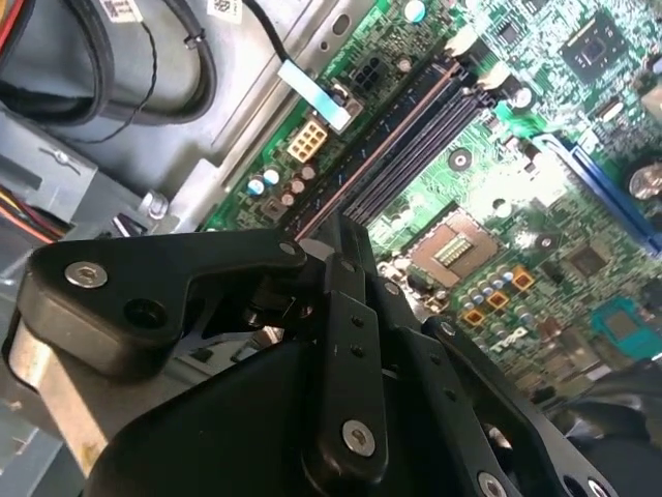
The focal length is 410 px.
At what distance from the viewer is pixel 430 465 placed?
68 millimetres

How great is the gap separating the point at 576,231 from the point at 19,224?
0.985 ft

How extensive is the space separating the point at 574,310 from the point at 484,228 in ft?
0.304

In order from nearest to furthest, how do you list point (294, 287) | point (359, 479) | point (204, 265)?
point (359, 479)
point (204, 265)
point (294, 287)

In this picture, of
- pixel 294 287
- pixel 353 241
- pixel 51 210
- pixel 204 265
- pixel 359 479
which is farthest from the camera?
pixel 51 210

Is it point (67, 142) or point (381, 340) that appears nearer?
point (381, 340)

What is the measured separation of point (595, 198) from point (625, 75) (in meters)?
0.062

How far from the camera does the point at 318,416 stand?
64mm

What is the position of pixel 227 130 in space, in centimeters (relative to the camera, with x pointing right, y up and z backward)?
(-5.4, 6.1, -21.5)

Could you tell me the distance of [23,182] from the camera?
170mm

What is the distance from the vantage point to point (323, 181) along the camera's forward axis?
0.201m

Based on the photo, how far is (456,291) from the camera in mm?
251

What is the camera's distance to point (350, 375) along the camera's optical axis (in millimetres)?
74

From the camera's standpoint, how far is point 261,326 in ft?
0.356

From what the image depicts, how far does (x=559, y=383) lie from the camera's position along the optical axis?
269mm

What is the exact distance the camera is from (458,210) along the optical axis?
0.725 feet

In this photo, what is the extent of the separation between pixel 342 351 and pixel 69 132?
8.25 inches

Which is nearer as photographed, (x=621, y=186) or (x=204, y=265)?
(x=204, y=265)

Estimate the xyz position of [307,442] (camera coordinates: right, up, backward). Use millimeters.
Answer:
(-3, -30, -63)

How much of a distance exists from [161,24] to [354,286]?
0.161 metres

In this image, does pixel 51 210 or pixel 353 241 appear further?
pixel 51 210

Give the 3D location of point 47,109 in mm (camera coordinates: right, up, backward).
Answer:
(-126, 62, -180)

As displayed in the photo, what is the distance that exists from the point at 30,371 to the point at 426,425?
0.229 ft
